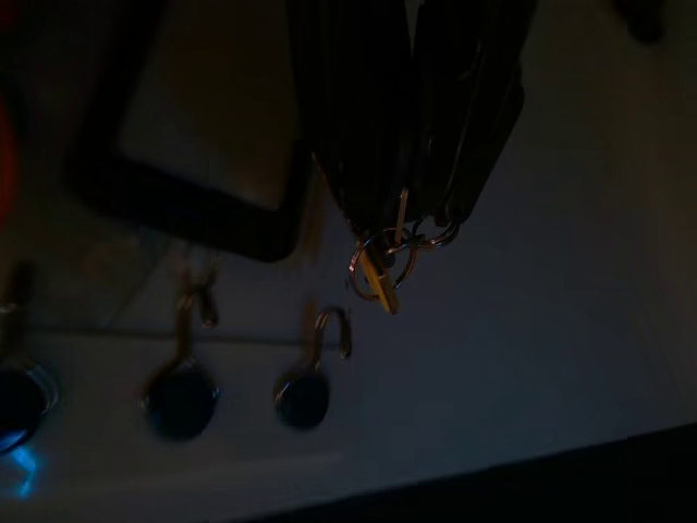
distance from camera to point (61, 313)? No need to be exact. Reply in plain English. The depth is 14 centimeters.
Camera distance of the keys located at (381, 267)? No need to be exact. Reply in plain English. Looks like 11 centimeters.
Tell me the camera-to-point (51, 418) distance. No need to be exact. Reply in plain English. 13 centimeters.
